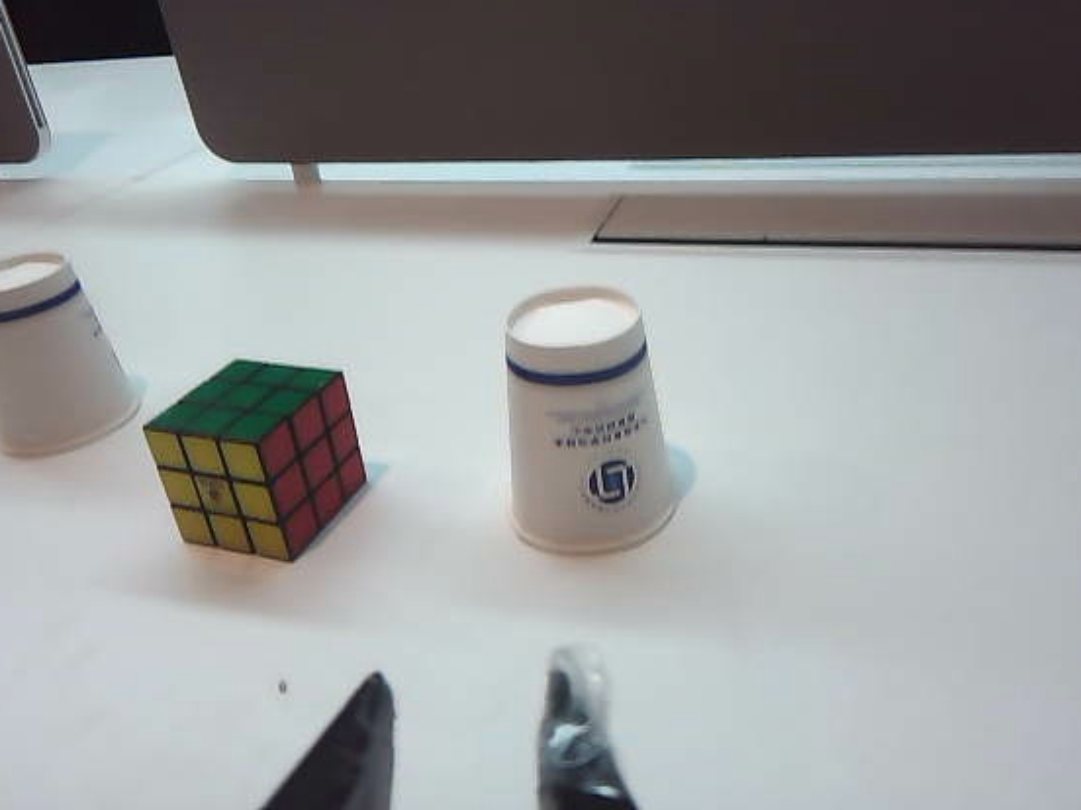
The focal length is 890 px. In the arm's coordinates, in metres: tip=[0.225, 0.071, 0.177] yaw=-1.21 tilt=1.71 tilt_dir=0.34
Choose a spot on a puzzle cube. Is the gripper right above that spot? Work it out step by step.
Puzzle cube: pixel (255, 452)
Spot straight below the gripper: below the image
Gap right in the image ≈ -0.118 m
Gap up in the image ≈ 0.218 m
Image right, in the arm's axes = (cos(yaw), sin(yaw)) = (cos(-1.21), sin(-1.21)) = (0.353, -0.936)
Image up, in the arm's axes = (-sin(yaw), cos(yaw)) = (0.936, 0.353)
Move = gap right × image right + gap up × image up = -0.118 × (0.353, -0.936) + 0.218 × (0.936, 0.353) = (0.162, 0.187) m
Goal = tip + move = (0.225, 0.071) + (0.162, 0.187) = (0.387, 0.258) m
Distance to move = √(0.162² + 0.187²) = 0.247 m
Lined up (within 0.02 m)? 0.247 ≥ 0.02, so no
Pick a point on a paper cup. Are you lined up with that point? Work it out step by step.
Paper cup: pixel (59, 390)
Spot straight below the gripper: below the image
Gap right in the image ≈ -0.256 m
Gap up in the image ≈ 0.324 m
Image right, in the arm's axes = (cos(yaw), sin(yaw)) = (cos(-1.21), sin(-1.21)) = (0.353, -0.936)
Image up, in the arm's axes = (-sin(yaw), cos(yaw)) = (0.936, 0.353)
Move = gap right × image right + gap up × image up = -0.256 × (0.353, -0.936) + 0.324 × (0.936, 0.353) = (0.213, 0.354) m
Goal = tip + move = (0.225, 0.071) + (0.213, 0.354) = (0.438, 0.425) m
Distance to move = √(0.213² + 0.354²) = 0.413 m
Lined up (within 0.02 m)? 0.413 ≥ 0.02, so no
